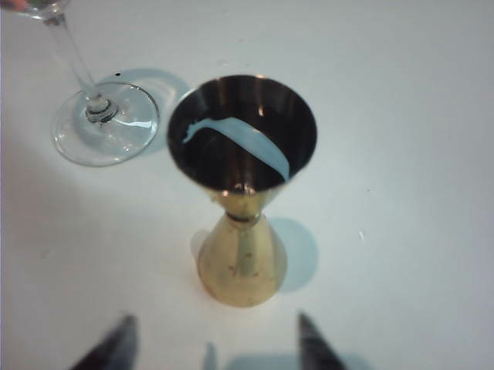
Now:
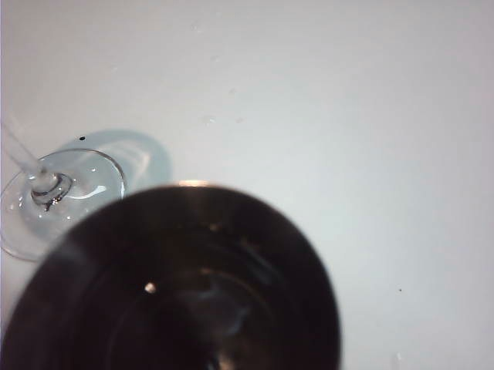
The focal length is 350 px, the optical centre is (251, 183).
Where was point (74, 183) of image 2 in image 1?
[119, 109]
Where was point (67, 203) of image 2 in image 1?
[114, 125]
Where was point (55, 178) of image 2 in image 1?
[106, 101]
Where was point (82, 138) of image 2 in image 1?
[117, 74]
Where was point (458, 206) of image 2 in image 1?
[415, 136]
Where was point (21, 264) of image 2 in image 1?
[82, 168]
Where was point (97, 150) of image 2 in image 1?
[133, 84]
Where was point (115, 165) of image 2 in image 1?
[148, 97]
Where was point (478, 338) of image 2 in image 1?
[419, 221]
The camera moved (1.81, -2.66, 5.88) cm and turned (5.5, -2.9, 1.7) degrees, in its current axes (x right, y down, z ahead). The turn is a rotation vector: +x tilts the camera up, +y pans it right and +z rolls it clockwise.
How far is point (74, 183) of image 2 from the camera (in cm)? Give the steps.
In image 1: (119, 109)
Lens distortion: small
With the camera's turn undone = (119, 109) rotated by (-5.5, 2.9, -1.7) degrees = (139, 148)
Parallax in x = 139 - 74 = 65 px
Pixels from centre = 139 - 251 = -112 px
Depth = (focal length · move right - pixels from centre · move ahead) / parallax = (350 · 1.81 - (-112) · 5.88) / 65 = (633.5 - (-658.56)) / 65 = 1292.06 / 65 = 19.9 cm
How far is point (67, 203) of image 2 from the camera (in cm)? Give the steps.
In image 1: (114, 125)
Lens distortion: small
With the camera's turn undone = (114, 125) rotated by (-5.5, 2.9, -1.7) degrees = (134, 164)
Parallax in x = 134 - 67 = 67 px
Pixels from centre = 134 - 251 = -117 px
Depth = (focal length · move right - pixels from centre · move ahead) / parallax = (350 · 1.81 - (-117) · 5.88) / 67 = (633.5 - (-687.96)) / 67 = 1321.46 / 67 = 19.7 cm
